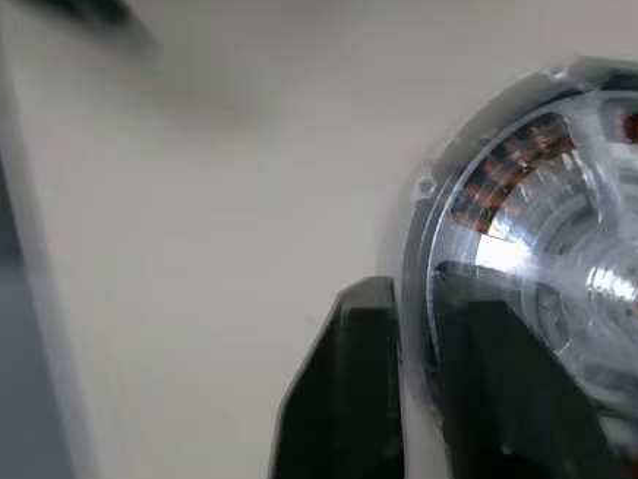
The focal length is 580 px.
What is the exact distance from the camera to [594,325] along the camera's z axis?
116mm

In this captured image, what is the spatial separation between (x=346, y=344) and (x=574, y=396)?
29 mm

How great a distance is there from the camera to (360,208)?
0.456ft

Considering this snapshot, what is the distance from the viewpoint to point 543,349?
0.07 metres

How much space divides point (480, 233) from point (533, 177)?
16mm

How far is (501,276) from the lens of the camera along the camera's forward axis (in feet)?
0.39

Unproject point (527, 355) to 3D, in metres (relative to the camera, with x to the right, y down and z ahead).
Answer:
(0.027, 0.015, 0.073)

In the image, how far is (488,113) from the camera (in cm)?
12.3

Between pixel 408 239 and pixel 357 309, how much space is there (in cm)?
4.7

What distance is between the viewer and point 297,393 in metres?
0.07

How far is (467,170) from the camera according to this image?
12.2 centimetres

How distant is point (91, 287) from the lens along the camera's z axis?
5.46 inches

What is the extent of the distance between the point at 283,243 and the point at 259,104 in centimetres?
3.5

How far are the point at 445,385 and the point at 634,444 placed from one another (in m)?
0.06

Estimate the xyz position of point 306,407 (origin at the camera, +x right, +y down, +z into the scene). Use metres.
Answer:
(-0.001, 0.020, 0.068)

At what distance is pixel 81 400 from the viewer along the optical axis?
5.41 inches

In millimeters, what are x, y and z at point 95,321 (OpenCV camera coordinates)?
(-53, 20, 138)
